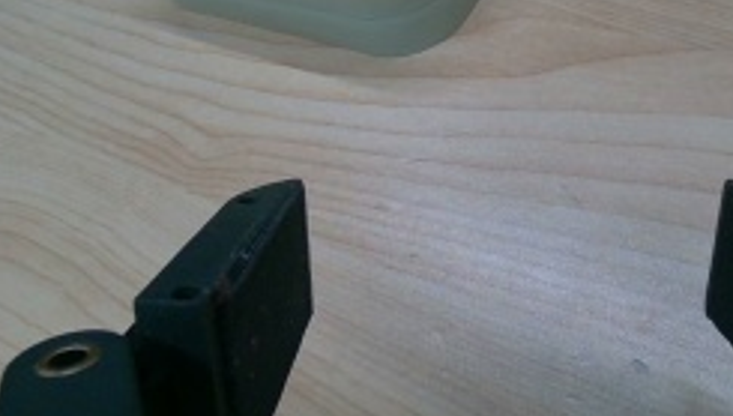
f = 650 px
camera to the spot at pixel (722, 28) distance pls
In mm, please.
157
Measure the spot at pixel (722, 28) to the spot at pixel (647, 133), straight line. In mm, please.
39
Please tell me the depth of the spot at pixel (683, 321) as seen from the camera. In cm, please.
12.1
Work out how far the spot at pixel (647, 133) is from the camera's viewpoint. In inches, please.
5.8
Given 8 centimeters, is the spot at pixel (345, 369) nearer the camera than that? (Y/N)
N
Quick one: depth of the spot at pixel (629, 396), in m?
0.117
